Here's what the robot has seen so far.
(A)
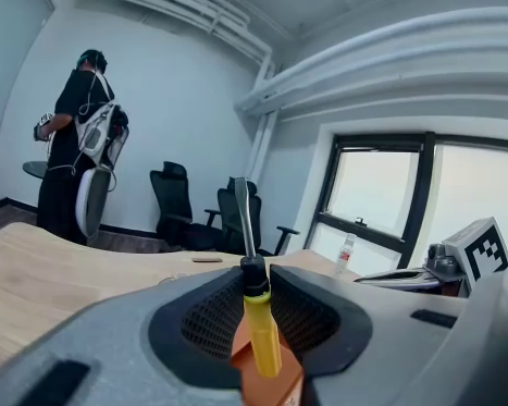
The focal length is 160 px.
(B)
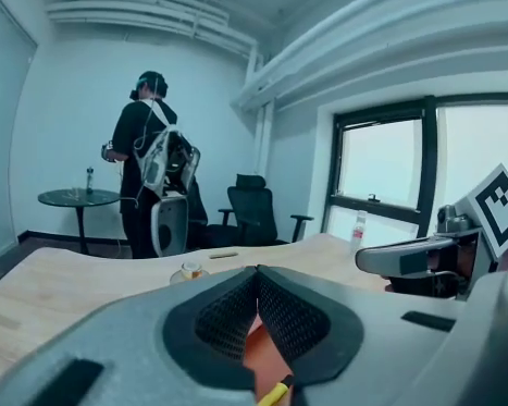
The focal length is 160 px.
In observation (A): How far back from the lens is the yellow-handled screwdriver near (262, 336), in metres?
0.10
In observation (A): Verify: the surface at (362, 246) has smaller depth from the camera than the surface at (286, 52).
yes
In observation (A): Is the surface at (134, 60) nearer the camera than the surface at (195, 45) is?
yes
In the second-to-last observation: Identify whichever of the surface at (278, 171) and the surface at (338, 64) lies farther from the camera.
surface at (278, 171)
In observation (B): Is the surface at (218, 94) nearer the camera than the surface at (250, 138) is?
yes
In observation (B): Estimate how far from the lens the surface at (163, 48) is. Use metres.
1.39
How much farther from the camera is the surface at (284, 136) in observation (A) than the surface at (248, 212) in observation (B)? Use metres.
0.28
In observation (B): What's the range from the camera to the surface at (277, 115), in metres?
1.93
